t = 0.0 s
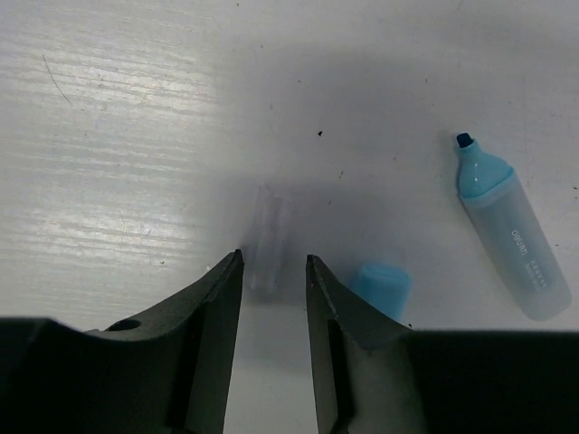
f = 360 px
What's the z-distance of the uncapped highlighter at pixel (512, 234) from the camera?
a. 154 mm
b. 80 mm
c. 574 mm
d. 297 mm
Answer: a.
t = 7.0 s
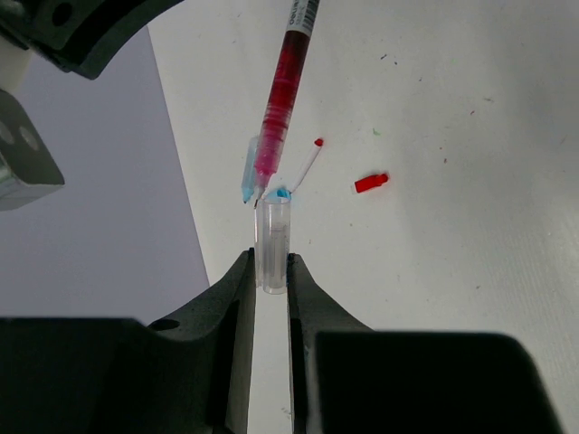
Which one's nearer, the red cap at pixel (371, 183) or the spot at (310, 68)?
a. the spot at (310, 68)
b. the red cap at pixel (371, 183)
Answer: b.
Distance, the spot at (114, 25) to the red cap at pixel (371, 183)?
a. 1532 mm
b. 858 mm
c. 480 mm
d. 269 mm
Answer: d.
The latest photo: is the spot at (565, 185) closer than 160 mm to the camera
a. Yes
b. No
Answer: b.
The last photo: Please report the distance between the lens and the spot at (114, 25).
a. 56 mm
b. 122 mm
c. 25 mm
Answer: b.
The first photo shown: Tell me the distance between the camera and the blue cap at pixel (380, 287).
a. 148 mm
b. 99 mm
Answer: a.
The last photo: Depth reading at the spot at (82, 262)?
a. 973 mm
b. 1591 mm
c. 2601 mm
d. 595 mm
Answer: d.
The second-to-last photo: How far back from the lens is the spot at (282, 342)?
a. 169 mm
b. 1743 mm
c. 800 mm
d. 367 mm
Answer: a.
